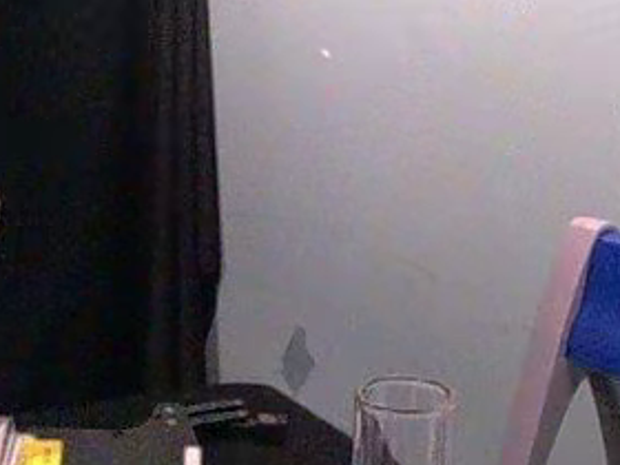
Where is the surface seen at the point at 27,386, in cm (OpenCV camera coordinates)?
(-34.7, 19.0, 109.5)

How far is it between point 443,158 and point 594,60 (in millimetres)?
175

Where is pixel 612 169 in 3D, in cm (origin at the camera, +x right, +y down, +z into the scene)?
(20.0, -4.2, 56.5)

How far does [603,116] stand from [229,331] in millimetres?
658

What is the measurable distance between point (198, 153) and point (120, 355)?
11.11 inches

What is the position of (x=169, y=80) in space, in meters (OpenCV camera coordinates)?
(-0.172, -0.187, 1.084)

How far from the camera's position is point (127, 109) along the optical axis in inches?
43.53

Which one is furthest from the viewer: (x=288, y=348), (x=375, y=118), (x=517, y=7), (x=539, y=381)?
(x=288, y=348)

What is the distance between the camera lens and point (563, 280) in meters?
0.45

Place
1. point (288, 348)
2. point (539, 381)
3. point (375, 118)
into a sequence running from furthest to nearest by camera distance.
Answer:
point (288, 348) > point (375, 118) > point (539, 381)

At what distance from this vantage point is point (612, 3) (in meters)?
0.55

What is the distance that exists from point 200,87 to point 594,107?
627 millimetres

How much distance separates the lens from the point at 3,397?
108.4cm

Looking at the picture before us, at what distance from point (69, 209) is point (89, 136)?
0.306ft

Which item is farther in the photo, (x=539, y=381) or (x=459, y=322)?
(x=459, y=322)

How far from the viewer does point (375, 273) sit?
2.687 feet

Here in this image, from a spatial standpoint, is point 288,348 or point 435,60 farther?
point 288,348

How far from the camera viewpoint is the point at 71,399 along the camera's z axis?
3.689 ft

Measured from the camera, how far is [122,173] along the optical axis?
111.4 centimetres

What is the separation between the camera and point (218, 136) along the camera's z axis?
1101 millimetres

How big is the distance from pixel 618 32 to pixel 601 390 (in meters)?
0.23

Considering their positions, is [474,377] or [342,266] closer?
[474,377]

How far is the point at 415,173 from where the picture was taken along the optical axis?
752mm
